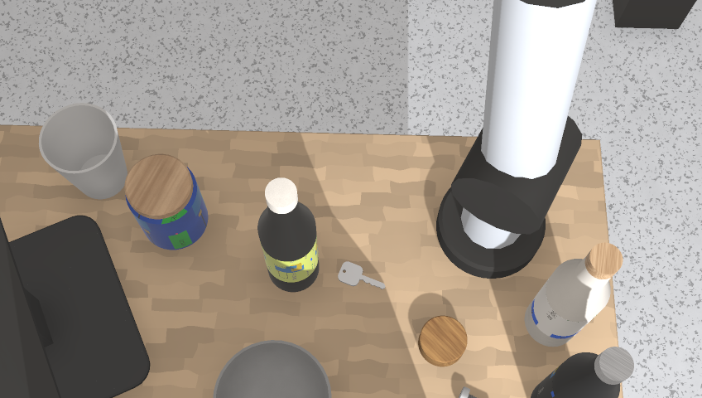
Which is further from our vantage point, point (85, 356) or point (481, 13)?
point (481, 13)

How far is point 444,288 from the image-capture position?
103.0cm

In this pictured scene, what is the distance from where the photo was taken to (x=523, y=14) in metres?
0.612

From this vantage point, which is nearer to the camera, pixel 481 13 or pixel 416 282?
pixel 416 282

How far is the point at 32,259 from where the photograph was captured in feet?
3.373

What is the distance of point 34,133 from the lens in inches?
43.30

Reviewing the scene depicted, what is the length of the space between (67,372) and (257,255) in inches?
9.74

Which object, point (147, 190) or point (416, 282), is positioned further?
point (416, 282)

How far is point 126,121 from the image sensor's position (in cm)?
209.2

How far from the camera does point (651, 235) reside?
6.551 ft

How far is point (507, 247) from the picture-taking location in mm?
1013

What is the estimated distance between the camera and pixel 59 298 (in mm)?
1011

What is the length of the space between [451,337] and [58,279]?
0.454 meters

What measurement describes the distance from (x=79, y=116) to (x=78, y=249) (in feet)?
0.506

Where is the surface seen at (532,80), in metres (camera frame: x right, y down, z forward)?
(0.139, -0.090, 0.678)

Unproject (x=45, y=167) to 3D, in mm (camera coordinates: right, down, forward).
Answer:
(-374, -38, 1082)

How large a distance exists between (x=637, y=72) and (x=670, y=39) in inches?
5.22
